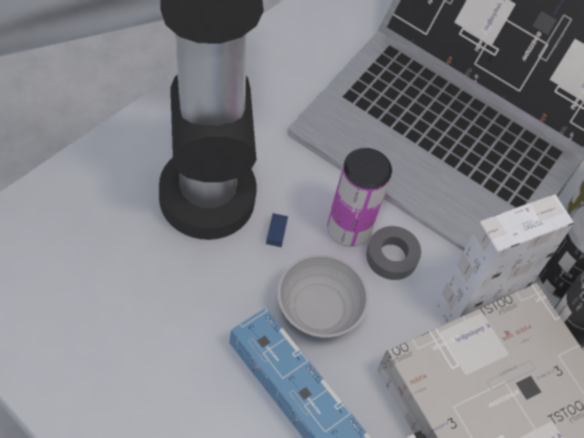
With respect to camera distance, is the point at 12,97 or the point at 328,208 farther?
the point at 12,97

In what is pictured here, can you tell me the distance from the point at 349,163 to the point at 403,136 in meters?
0.199

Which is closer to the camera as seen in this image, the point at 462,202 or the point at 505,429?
the point at 505,429

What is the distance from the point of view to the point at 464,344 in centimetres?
108.0

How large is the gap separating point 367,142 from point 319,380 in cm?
33.0

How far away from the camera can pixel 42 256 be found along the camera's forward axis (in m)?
1.137

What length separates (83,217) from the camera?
1168mm

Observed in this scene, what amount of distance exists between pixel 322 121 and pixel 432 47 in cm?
18.7

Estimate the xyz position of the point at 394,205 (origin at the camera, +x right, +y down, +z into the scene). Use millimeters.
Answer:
(123, -16, 1220)

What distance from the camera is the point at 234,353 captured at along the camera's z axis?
1104 mm

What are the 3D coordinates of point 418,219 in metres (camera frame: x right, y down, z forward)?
(0.150, 0.001, 1.210)

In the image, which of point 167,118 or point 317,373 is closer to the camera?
point 317,373

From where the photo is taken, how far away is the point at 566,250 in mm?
1117

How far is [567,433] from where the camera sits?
1.041m

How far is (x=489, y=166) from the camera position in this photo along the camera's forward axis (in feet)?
4.110

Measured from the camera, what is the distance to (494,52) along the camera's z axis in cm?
128.9

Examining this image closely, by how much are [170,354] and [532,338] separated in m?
0.390
